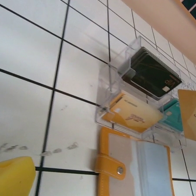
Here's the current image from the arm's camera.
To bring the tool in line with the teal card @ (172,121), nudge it right.
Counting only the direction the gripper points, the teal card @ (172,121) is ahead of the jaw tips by 0.203 meters.
